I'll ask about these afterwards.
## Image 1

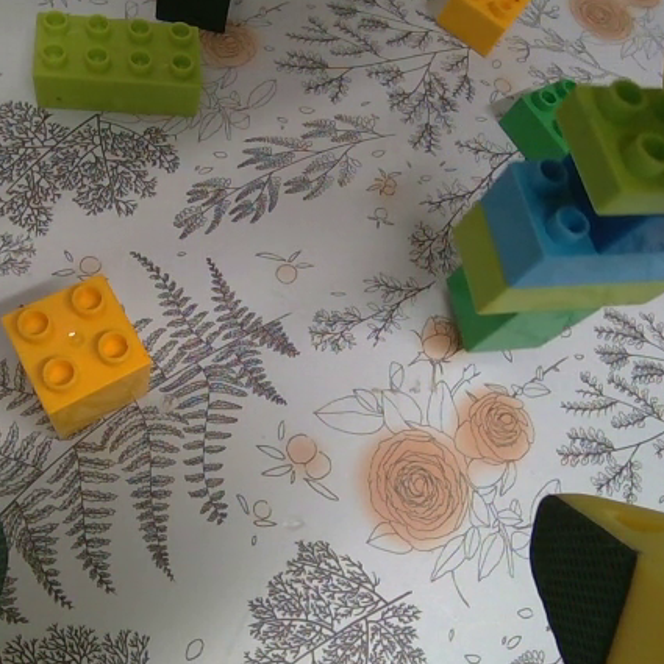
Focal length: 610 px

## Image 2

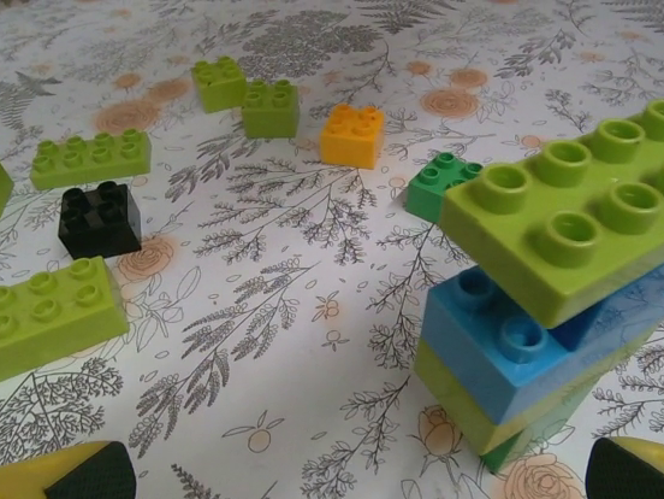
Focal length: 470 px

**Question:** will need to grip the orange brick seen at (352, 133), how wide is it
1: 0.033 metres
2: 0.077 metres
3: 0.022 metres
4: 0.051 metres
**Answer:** 1

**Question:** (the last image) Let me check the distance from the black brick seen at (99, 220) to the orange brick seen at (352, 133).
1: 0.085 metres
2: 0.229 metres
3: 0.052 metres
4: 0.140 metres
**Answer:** 4

